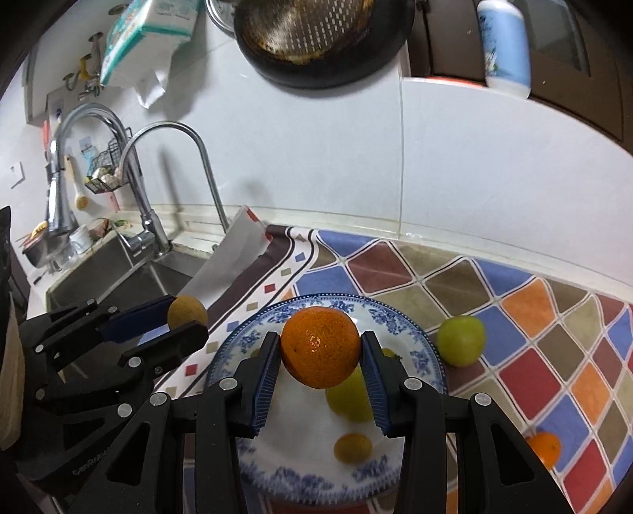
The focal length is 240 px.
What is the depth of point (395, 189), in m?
0.281
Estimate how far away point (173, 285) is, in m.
0.387
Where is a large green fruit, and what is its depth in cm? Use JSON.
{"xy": [460, 334], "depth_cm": 18.1}
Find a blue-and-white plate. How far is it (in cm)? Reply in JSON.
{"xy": [289, 461], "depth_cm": 14.5}
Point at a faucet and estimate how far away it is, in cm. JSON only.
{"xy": [150, 236], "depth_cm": 43.5}
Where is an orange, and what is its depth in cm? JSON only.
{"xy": [319, 338], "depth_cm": 10.5}
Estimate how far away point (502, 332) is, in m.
0.214
